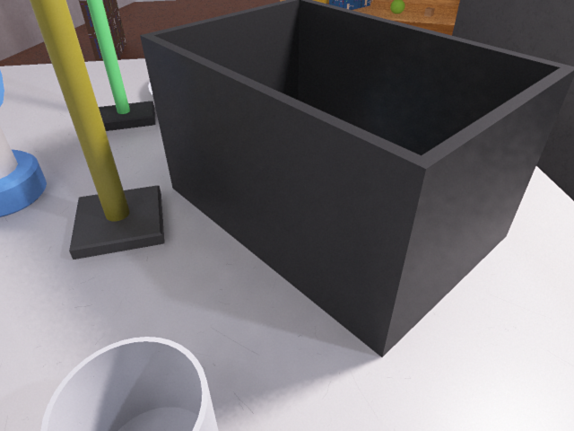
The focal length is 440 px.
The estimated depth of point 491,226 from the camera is 37.2 centimetres.
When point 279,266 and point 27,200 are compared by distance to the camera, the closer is point 279,266.
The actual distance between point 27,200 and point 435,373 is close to 43.7 centimetres.
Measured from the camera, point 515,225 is 44.6 centimetres away.
